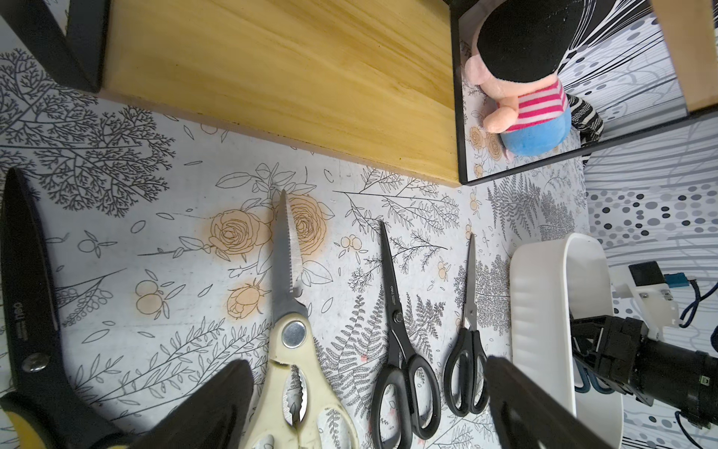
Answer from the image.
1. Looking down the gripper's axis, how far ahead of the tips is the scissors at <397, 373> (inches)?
Around 2.6 inches forward.
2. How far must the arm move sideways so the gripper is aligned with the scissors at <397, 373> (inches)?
Approximately 1.1 inches right.
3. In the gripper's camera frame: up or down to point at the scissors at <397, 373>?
Should be down.
